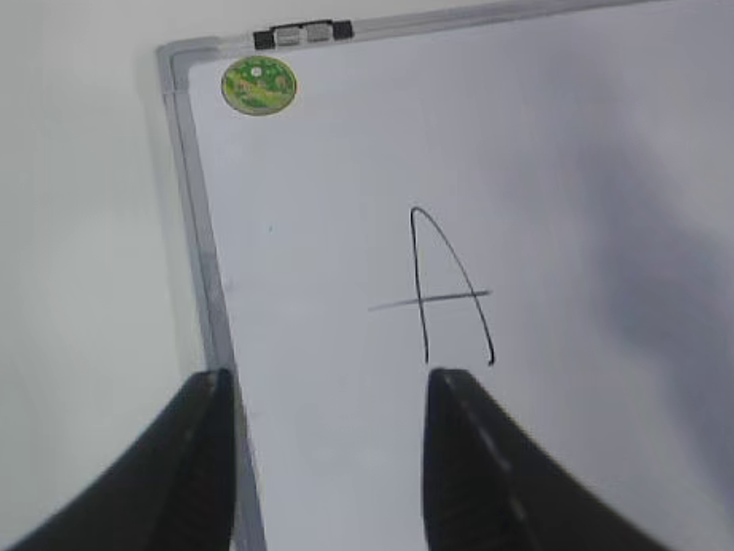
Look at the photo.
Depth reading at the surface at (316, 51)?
23.2 inches
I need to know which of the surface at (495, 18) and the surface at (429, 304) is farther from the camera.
the surface at (495, 18)
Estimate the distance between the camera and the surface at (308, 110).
22.4 inches
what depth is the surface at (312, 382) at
19.6 inches
